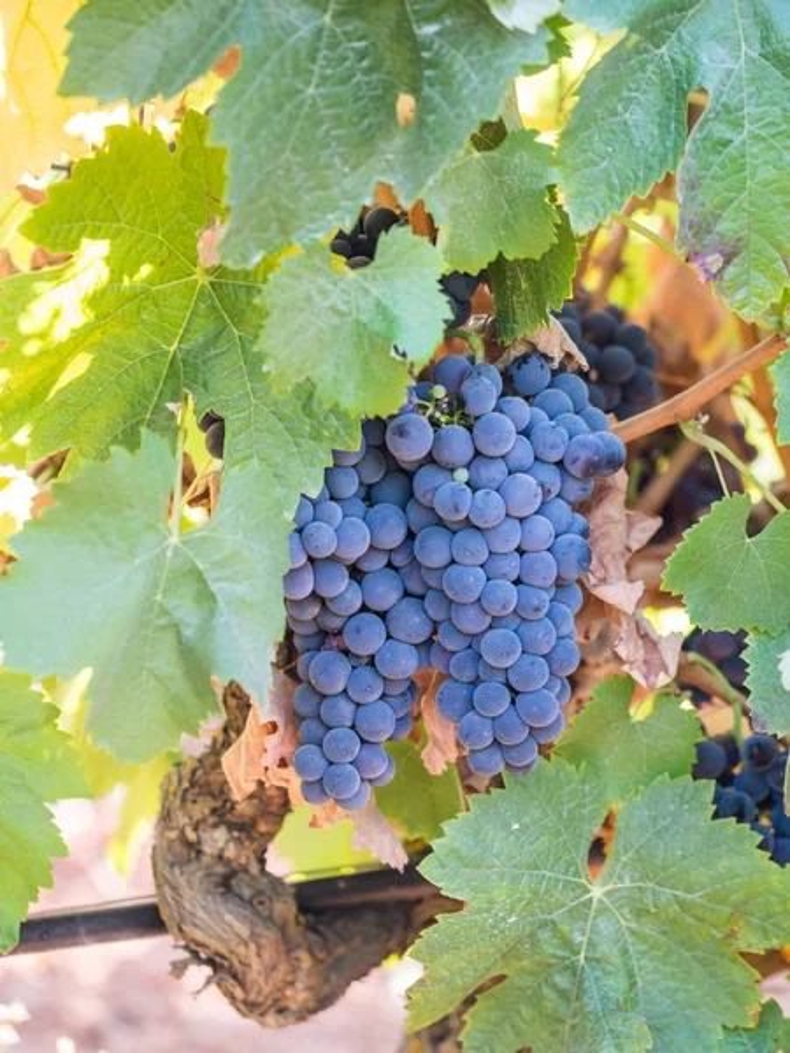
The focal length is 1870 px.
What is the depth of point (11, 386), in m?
0.690
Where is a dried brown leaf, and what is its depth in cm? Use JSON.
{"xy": [615, 543], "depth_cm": 71.2}
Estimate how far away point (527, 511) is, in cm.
67.1
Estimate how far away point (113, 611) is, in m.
0.630
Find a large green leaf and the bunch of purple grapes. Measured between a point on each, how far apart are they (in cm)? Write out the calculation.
Large green leaf: pixel (355, 322), depth ≈ 63.3 cm
Bunch of purple grapes: pixel (445, 574), depth ≈ 66.9 cm
Gap across the image ≈ 9.2 cm
Depth gap = 66.9 - 63.3 = 3.6 cm
Straight-line distance = √(gap across the image² + depth gap²) = √(9.2² + 3.6²) = 9.9 cm
